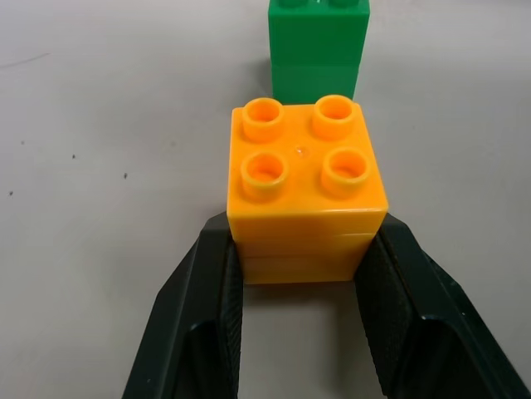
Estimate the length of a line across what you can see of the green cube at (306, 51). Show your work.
True size ≈ 3.0 cm
Opposite edges: (270, 51), (362, 51)
Size in pixels = 362 - 270 = 92 px
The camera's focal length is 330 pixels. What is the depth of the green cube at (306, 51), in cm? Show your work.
Distance from the camera = focal length * true size / size in pixels = 330 * 3.0 / 92 = 10.8 cm
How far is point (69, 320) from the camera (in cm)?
8.8
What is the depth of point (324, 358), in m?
0.078
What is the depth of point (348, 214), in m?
0.067
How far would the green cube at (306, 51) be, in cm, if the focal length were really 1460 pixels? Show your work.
Distance from the camera = focal length * true size / size in pixels = 1460 * 3.0 / 92 = 47.6 cm
